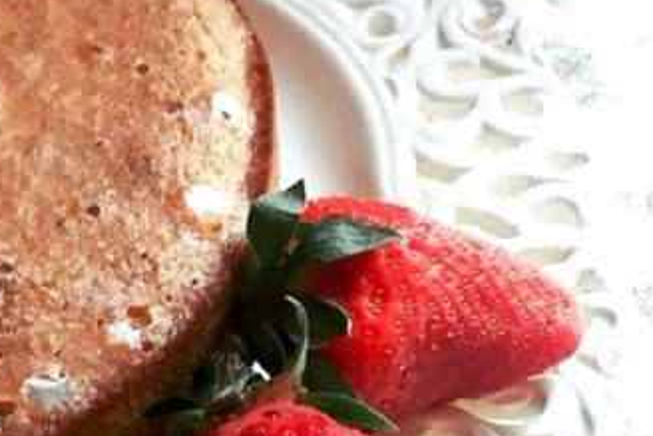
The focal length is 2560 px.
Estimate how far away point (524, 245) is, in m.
0.417
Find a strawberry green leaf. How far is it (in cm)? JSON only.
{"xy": [335, 241], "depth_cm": 36.9}
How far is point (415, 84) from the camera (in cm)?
44.6
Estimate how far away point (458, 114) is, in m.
0.452
